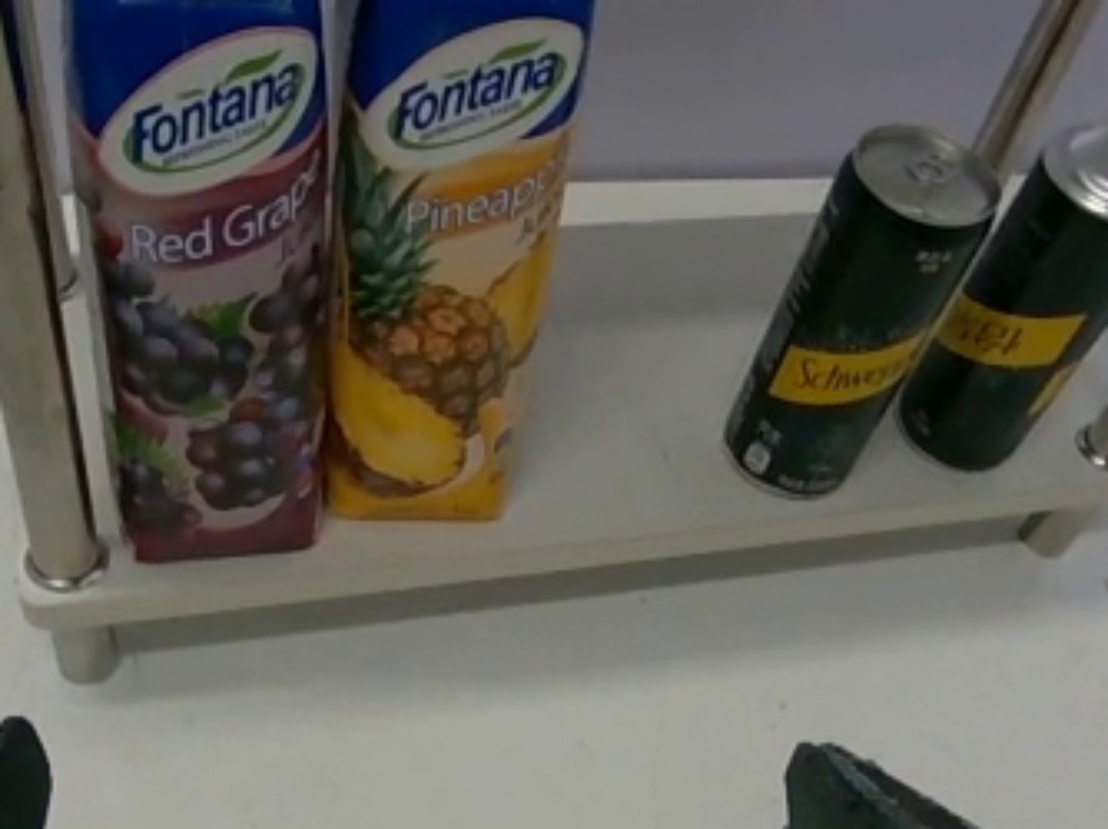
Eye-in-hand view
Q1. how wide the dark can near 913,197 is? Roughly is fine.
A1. 5 centimetres

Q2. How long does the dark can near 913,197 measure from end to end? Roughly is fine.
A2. 15 centimetres

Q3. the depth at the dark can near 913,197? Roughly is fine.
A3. 44 centimetres

